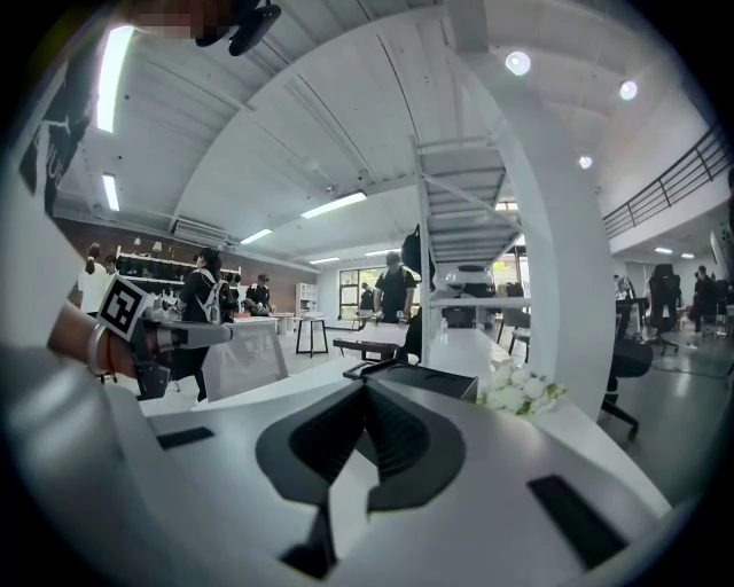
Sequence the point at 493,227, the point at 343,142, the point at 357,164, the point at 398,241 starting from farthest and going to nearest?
1. the point at 398,241
2. the point at 357,164
3. the point at 343,142
4. the point at 493,227

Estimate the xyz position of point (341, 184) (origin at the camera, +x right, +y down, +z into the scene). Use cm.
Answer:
(-45.9, -179.4, 252.0)

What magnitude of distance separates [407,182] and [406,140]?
663 millimetres

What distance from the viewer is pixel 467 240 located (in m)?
1.076

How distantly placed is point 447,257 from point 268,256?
520.1 centimetres

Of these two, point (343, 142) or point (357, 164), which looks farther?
point (357, 164)

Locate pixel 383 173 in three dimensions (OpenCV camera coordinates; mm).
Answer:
(216, -1827, 2309)

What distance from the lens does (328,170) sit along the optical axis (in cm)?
219.6

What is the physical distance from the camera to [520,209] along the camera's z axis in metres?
0.545

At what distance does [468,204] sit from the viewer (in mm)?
1305

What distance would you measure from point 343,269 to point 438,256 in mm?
4078

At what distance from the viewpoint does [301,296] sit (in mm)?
4906

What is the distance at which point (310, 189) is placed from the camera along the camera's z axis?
2599 millimetres

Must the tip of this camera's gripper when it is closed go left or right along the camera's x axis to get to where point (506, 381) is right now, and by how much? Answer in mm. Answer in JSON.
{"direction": "right", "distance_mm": 313}

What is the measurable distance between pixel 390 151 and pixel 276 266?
15.477 ft

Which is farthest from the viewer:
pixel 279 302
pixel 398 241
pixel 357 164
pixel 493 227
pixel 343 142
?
pixel 279 302

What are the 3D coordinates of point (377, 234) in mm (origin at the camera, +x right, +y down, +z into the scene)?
(230, -1600, 4499)

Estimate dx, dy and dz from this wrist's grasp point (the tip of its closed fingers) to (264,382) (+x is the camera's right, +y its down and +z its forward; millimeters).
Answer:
(-572, 436, 699)

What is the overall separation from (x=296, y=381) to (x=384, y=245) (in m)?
4.589

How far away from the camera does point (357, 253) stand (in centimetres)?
501.9

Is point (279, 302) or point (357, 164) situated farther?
point (279, 302)

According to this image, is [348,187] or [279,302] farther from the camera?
[279,302]

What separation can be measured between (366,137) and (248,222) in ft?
10.841

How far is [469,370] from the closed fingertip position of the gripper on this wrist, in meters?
0.821

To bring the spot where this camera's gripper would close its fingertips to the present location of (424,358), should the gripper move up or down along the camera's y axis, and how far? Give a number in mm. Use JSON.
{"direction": "down", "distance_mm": 237}

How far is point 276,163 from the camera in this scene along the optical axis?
1.918 m

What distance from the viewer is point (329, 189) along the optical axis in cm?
218.3
